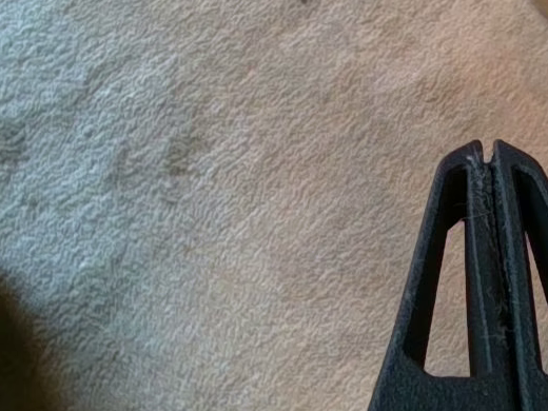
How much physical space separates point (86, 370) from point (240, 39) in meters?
0.353

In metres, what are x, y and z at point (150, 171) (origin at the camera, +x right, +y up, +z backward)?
(-0.116, 0.033, -0.720)

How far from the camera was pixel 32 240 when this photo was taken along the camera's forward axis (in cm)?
73.4

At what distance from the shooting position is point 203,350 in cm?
68.9

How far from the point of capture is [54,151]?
0.741 metres

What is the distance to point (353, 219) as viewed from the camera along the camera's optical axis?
2.223ft

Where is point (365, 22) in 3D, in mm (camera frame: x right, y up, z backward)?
(93, 186, -701)

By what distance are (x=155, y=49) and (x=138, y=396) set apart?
340mm

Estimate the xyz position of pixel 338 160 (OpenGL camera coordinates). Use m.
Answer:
(0.065, 0.044, -0.687)

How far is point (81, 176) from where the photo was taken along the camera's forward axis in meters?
0.733

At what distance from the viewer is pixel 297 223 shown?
68.7cm

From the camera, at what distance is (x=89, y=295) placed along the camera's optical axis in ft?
2.351

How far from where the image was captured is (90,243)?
723 mm

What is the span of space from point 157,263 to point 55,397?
0.508 ft

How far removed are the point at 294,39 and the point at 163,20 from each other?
133mm

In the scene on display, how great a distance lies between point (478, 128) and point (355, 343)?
243 mm

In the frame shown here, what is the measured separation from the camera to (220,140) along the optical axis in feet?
2.334

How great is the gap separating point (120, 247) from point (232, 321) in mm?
131
